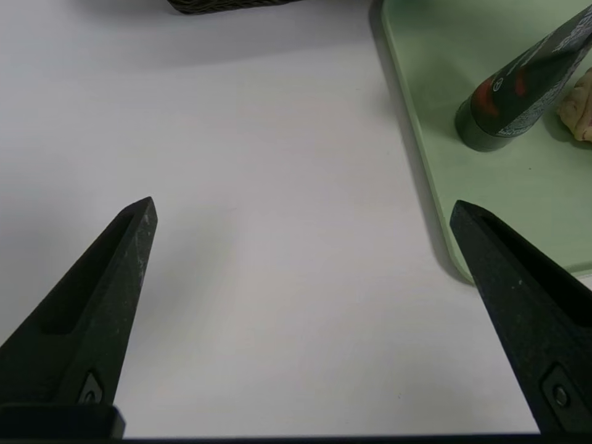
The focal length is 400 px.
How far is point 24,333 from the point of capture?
0.230ft

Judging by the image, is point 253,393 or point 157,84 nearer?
point 253,393

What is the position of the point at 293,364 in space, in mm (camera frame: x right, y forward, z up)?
(-2, 269, -96)

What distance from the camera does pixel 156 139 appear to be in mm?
301

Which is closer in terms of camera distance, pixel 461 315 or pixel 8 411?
pixel 8 411

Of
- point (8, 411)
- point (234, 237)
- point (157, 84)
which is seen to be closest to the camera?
point (8, 411)

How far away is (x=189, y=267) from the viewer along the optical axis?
279 mm

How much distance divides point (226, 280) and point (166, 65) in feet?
0.598

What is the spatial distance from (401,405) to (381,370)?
0.026 m

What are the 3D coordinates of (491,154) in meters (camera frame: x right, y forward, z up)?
(0.153, 0.321, 0.053)

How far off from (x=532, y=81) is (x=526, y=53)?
0.112 ft

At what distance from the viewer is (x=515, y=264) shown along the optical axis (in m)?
0.098

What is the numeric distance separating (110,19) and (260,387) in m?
0.316

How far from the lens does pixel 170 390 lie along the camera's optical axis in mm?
257

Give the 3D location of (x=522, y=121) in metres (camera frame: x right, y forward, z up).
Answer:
(0.150, 0.271, 0.066)

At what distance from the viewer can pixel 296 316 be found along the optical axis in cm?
27.7

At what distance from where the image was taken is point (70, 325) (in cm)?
7.4

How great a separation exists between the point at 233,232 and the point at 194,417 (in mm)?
126

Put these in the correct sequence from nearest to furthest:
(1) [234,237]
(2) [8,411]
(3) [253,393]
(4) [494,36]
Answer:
(2) [8,411]
(3) [253,393]
(1) [234,237]
(4) [494,36]

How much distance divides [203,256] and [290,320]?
76 mm

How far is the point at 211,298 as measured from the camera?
27.5cm

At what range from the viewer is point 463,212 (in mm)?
123

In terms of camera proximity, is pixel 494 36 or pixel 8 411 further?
pixel 494 36
